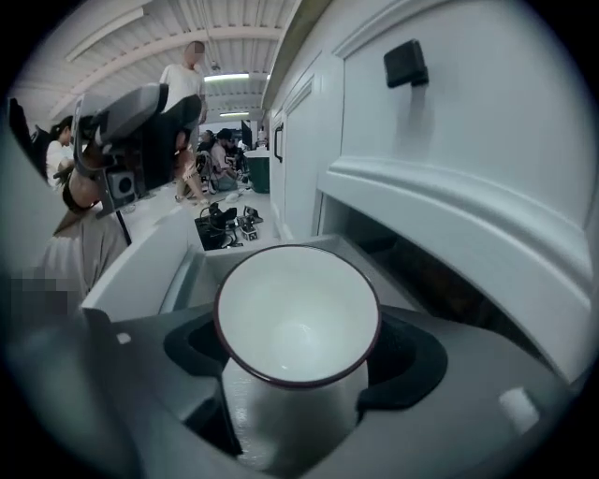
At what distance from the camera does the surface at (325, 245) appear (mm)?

about 231 millimetres

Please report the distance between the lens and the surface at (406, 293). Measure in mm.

about 124 millimetres

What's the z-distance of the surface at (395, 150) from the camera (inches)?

about 3 inches

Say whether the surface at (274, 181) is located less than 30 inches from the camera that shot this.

yes

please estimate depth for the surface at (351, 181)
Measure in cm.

about 13 centimetres

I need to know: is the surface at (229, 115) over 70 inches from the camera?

yes

